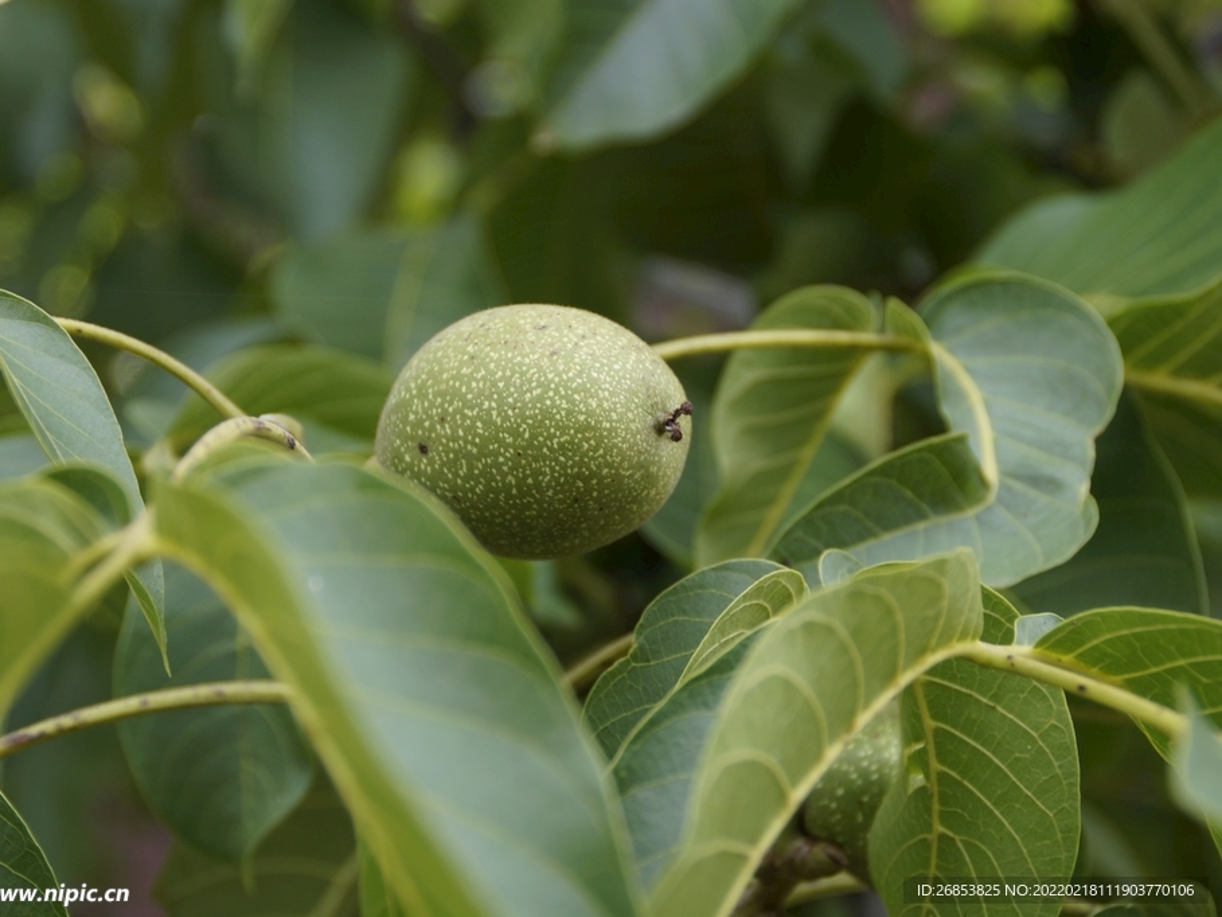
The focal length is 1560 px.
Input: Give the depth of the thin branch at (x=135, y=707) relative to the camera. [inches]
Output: That's 9.9in.
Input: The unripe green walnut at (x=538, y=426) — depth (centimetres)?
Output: Looks like 24.5cm.
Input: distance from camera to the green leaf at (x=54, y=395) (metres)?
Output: Looks like 0.230m.
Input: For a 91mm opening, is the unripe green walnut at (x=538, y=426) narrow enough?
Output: Yes.
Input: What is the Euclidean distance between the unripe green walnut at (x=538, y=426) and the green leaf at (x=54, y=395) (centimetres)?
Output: 7.3cm or so.
